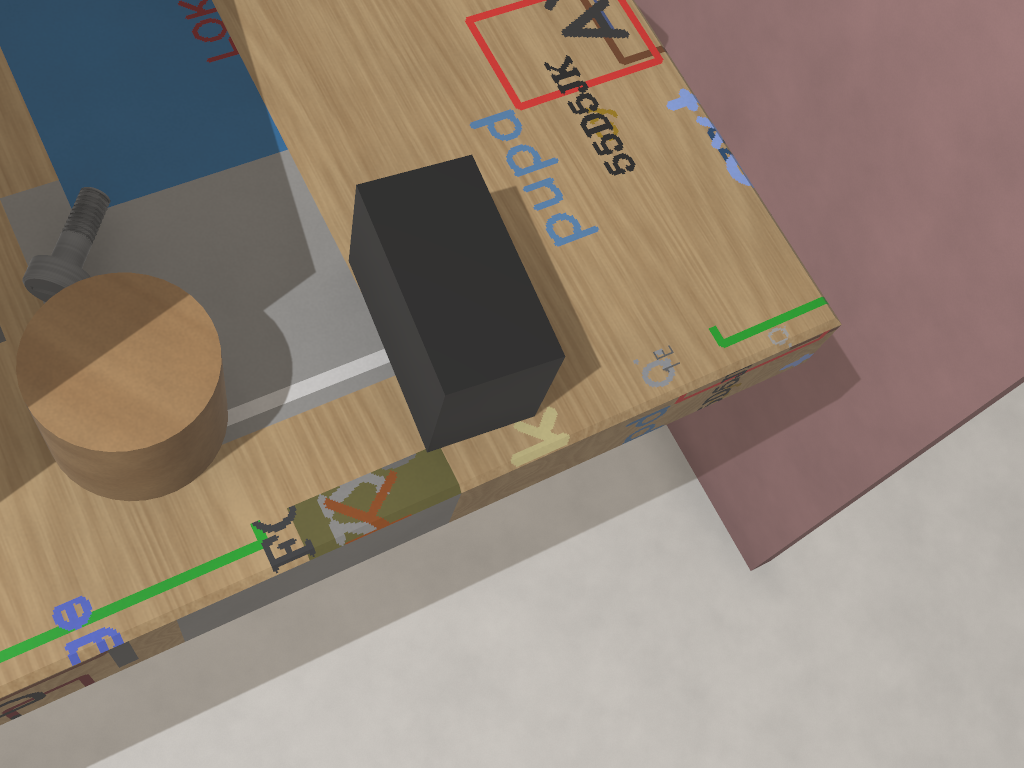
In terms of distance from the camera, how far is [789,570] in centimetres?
100.1

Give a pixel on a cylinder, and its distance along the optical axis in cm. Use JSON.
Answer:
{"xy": [125, 385], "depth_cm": 25.9}

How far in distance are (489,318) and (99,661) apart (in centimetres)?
12.0

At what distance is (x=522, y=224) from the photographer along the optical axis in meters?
0.333

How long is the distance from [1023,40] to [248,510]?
0.436 meters

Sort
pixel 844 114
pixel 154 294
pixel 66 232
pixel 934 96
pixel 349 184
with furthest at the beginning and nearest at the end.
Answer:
1. pixel 844 114
2. pixel 934 96
3. pixel 349 184
4. pixel 66 232
5. pixel 154 294

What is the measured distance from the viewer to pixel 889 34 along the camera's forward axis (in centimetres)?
62.2

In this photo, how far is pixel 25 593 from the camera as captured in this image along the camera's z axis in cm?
27.2

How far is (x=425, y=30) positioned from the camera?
0.353m

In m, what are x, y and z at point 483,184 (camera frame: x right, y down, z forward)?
(-0.007, -0.048, 0.291)

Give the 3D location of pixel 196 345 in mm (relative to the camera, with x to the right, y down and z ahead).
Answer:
(-70, -9, 266)

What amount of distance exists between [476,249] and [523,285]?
14 mm

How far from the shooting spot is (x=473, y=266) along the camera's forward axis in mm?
282

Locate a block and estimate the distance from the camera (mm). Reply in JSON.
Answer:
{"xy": [451, 301], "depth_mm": 277}

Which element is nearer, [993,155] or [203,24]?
[203,24]

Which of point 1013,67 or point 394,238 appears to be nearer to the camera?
point 394,238

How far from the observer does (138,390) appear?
0.259m

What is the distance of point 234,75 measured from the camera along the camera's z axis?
1.101ft

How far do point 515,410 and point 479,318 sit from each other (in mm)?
32
